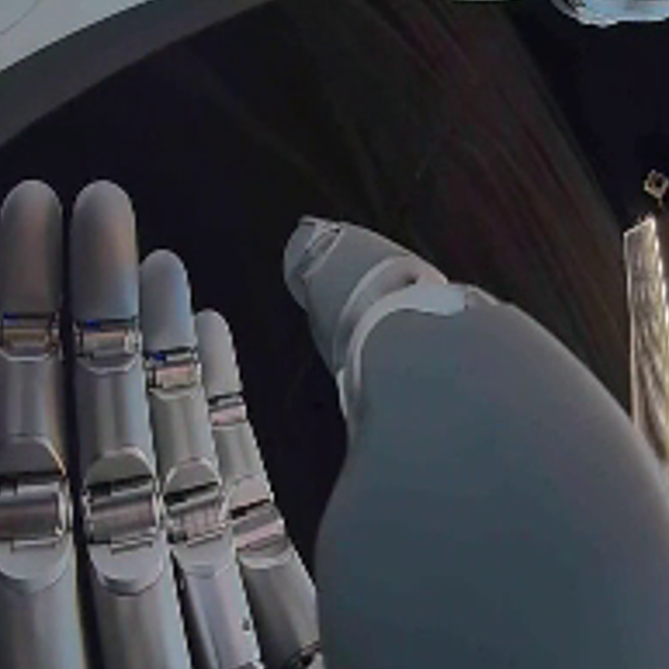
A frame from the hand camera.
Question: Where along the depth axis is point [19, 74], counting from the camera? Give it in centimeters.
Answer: 22.9

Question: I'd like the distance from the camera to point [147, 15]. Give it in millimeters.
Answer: 303

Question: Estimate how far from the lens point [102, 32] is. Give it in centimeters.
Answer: 27.6

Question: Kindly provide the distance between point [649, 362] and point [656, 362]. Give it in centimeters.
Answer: 4.5

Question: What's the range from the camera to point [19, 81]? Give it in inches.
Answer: 9.1

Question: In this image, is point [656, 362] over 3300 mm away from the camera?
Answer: no

